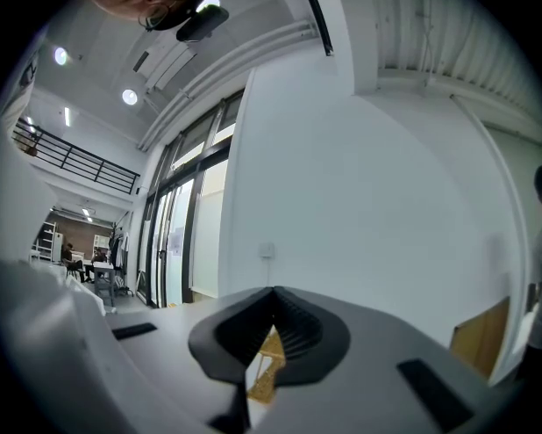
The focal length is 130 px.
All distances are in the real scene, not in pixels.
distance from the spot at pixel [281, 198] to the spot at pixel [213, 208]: 107 cm
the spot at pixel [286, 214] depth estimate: 75 cm
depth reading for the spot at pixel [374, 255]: 50 cm
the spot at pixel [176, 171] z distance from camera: 212 cm
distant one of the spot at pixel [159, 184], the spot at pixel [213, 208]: the spot at pixel [159, 184]
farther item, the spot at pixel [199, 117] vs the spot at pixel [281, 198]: the spot at pixel [199, 117]
